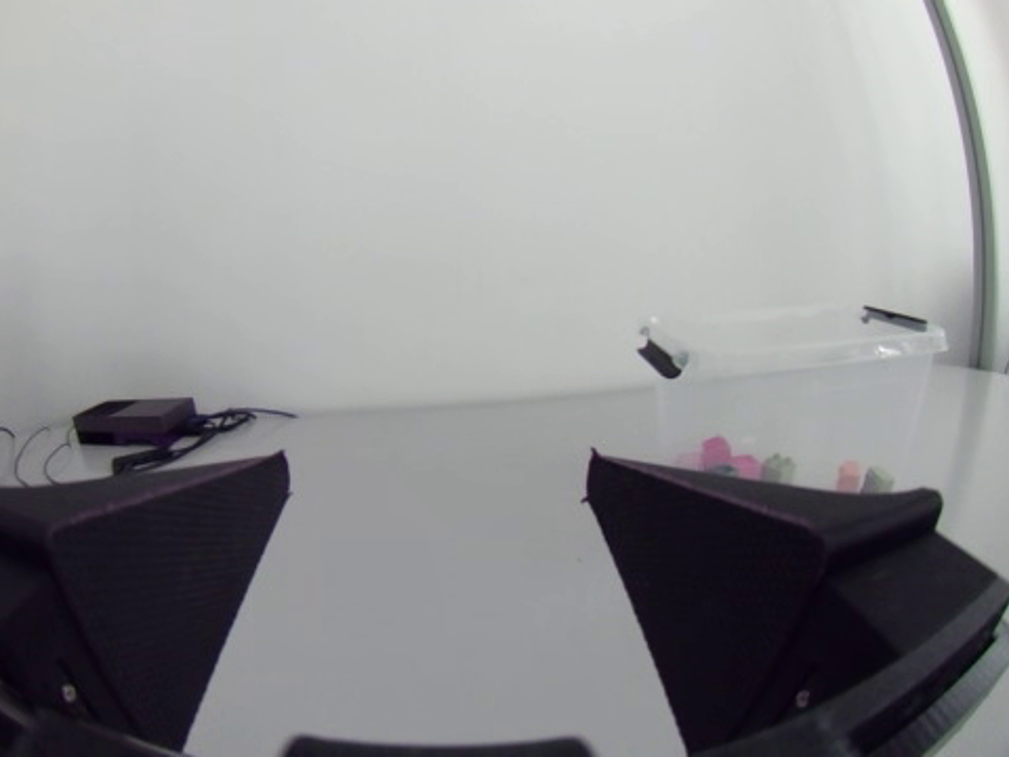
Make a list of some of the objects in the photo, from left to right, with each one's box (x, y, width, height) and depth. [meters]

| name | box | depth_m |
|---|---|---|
| pink object | [702, 435, 30, 36] | 0.303 |
| green object | [761, 454, 34, 30] | 0.291 |

